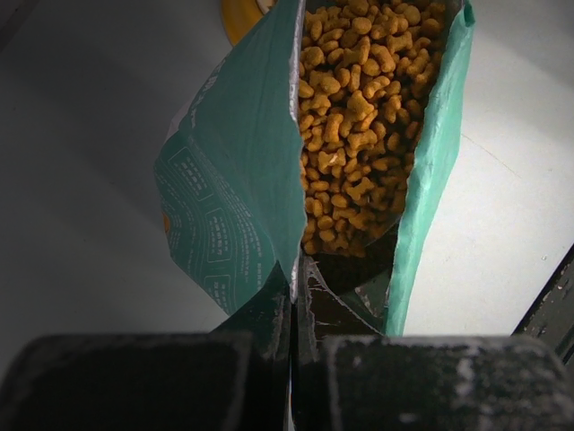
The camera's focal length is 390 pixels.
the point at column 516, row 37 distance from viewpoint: 455 mm
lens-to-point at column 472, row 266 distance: 447 mm
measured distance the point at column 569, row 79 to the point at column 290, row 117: 499 mm
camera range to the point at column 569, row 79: 450 mm
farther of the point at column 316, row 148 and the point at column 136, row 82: the point at column 136, row 82
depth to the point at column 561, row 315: 436 mm
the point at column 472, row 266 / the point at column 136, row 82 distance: 462 mm
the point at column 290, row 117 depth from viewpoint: 113 mm
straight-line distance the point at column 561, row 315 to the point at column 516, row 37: 338 mm
